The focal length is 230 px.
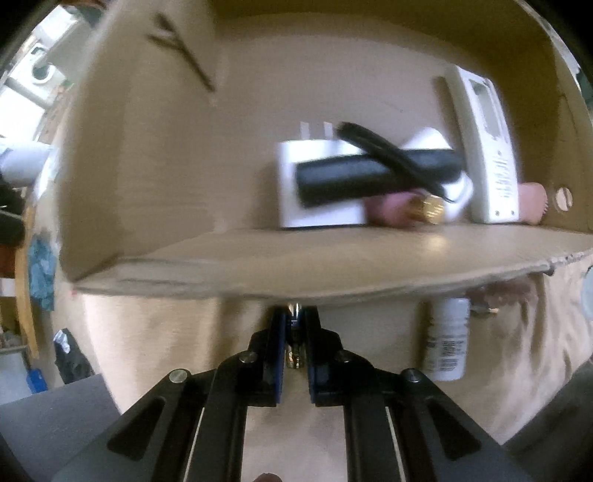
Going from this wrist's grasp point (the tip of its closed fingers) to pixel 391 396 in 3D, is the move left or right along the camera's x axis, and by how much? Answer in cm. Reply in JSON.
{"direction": "right", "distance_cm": 3.4}

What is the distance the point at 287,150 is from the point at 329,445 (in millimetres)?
171

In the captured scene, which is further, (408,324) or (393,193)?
(408,324)

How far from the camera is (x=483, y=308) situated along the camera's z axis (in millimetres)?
112

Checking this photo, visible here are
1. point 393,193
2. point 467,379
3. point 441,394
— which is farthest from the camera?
point 467,379

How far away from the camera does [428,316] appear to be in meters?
0.113

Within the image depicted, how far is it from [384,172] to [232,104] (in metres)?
0.099

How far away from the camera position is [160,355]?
0.114m

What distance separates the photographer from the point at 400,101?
11.3cm

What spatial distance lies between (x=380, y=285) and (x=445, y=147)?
4.82 inches

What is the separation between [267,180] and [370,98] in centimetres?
8.4

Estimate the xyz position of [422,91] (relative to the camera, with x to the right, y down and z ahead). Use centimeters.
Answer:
(9.0, -11.2, 11.1)

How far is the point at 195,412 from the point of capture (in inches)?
2.41

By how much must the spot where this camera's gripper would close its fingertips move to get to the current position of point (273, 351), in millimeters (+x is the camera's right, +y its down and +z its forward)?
(-8, 5, -46)

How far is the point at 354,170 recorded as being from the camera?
8.1 centimetres

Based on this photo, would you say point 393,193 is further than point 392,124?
No

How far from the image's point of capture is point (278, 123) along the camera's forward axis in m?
0.116

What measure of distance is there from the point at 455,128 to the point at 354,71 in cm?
8.1

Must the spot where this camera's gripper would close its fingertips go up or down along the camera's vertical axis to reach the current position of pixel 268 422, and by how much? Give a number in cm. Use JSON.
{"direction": "down", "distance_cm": 6.7}

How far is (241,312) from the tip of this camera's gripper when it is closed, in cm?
3.1

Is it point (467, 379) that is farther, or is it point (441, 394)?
point (467, 379)

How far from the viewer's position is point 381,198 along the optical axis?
3.43 inches

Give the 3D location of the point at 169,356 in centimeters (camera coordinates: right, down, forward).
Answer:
(-7.6, 6.4, 11.4)

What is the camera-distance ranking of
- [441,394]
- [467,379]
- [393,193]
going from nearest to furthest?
[441,394], [393,193], [467,379]

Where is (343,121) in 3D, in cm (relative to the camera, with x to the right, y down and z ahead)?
(2.9, -7.6, 11.6)

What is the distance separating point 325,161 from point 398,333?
9.8cm

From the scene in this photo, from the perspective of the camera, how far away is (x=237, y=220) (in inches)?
4.75
